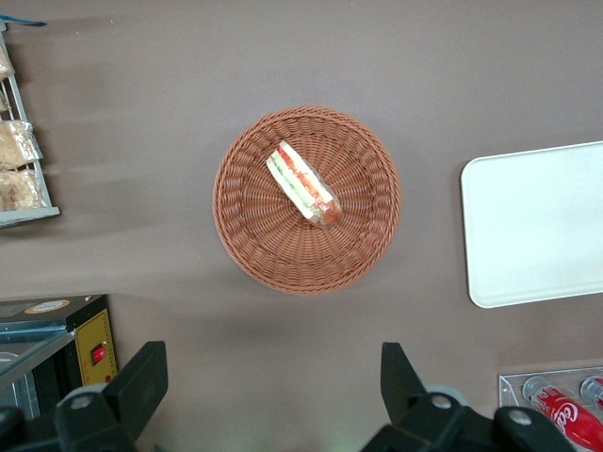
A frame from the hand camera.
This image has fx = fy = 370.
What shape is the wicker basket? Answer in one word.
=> Round
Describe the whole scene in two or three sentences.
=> A round brown wicker basket holding a wrapped sandwich sits in the middle of a plain grey surface. A white tray lies to the right, with red cans in a clear container below it, and a rack of wrapped food is at the upper left. A black and yellow machine with a red switch is at the lower left, and black gripper parts show along the bottom edge.
Aligning with the sandwich at column 302, row 183. Lateral correction? Vertical correction? (in centimetres) Reply in plain English.
=> 1 cm to the right and 6 cm up, then it's aligned.
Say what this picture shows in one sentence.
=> It shows a view over a grey surface with a wrapped sandwich in a wicker basket, surrounded by a white tray, red drink cans, a rack of packaged food and a black and yellow machine.
How much more must the gripper move forward for its fingers to be level with the sandwich at column 302, row 183? (in centimetres) Reply in plain English.
=> 37 cm ahead.
